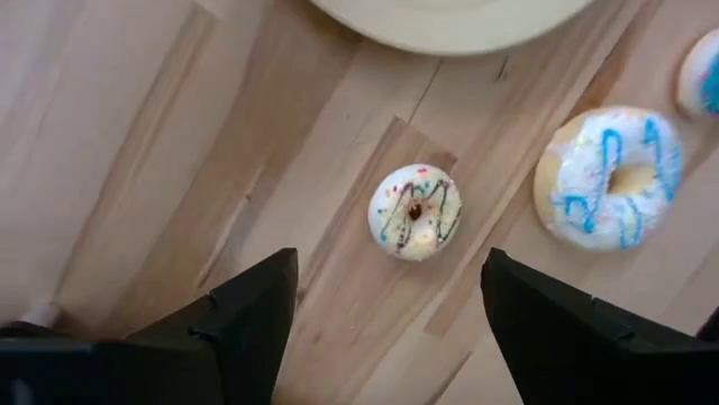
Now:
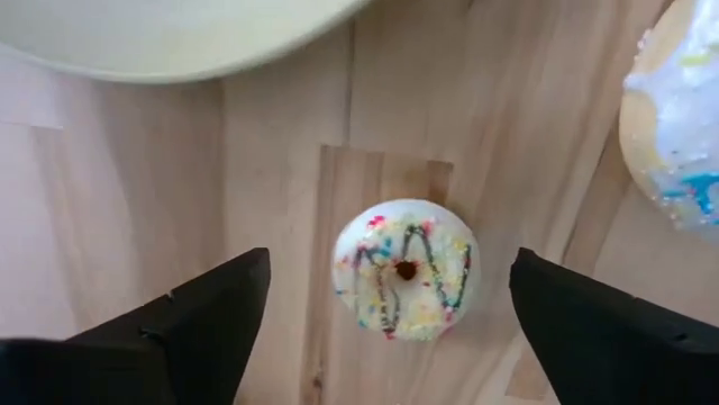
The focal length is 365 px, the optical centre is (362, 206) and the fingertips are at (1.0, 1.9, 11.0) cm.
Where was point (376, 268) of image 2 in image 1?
[411, 200]
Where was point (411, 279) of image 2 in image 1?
[418, 219]
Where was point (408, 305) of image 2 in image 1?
[415, 233]
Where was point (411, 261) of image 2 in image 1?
[430, 203]
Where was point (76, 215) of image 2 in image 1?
[184, 87]
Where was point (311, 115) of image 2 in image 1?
[399, 96]
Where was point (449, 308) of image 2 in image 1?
[440, 239]
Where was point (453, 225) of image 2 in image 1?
[457, 189]
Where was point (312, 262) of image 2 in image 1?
[350, 193]
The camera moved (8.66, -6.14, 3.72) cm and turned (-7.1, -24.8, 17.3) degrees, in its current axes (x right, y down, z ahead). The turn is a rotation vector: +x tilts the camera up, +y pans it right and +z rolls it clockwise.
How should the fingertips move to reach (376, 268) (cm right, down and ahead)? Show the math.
In image 1: (411, 200)
Lens distortion: small
Corrected for the turn = (411, 200) rotated by (7.1, 24.8, -17.3) degrees = (581, 105)
Disparity in x = 581 - 376 = 205 px
Pixels from centre = 581 - 362 = 219 px
Depth = (focal length · move right - pixels from centre · move ahead) / disparity = (365 · 8.66 - 219 · 3.72) / 205 = (3160.9 - 814.68) / 205 = 2346.22 / 205 = 11.4 cm
Right of the camera = (x - centre x) · depth / focal length = (376 - 362) · 11.4 / 365 = 0.4 cm
Down from the camera = (y - centre y) · depth / focal length = (268 - 206) · 11.4 / 365 = 1.9 cm
Offset = (right, down, depth) - fingertips = (0.4, 1.9, 11.4) - (1.0, 1.9, 11.0) = (-0.6, 0.0, 0.4) cm
Is that point where the fingertips would close? yes
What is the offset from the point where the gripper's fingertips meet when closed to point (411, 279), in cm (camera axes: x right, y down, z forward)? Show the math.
In image 1: (418, 219)
Lens distortion: small
Corrected for the turn = (418, 219) rotated by (7.1, 24.8, -17.3) degrees = (596, 124)
Disparity in x = 596 - 411 = 185 px
Pixels from centre = 596 - 362 = 234 px
Depth = (focal length · move right - pixels from centre · move ahead) / disparity = (365 · 8.66 - 234 · 3.72) / 185 = (3160.9 - 870.48) / 185 = 2290.42 / 185 = 12.4 cm
Right of the camera = (x - centre x) · depth / focal length = (411 - 362) · 12.4 / 365 = 1.7 cm
Down from the camera = (y - centre y) · depth / focal length = (279 - 206) · 12.4 / 365 = 2.5 cm
Offset = (right, down, depth) - fingertips = (1.7, 2.5, 12.4) - (1.0, 1.9, 11.0) = (0.7, 0.6, 1.4) cm
Is that point where the fingertips would close? maybe
